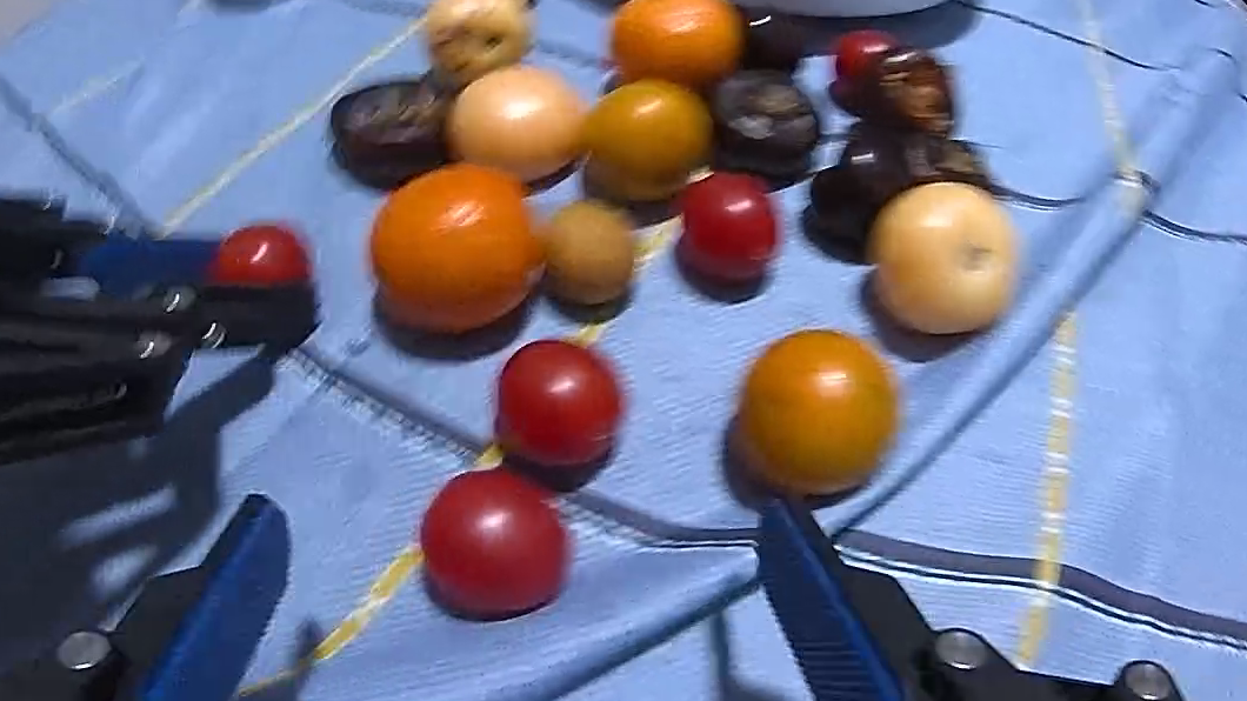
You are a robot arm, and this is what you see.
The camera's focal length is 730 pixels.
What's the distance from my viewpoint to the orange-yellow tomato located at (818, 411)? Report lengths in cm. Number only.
13.9
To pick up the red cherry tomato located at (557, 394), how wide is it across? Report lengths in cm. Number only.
2.8
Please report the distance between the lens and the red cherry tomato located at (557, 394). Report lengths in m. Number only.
0.158
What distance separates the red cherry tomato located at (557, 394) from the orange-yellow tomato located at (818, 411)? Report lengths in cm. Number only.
5.6
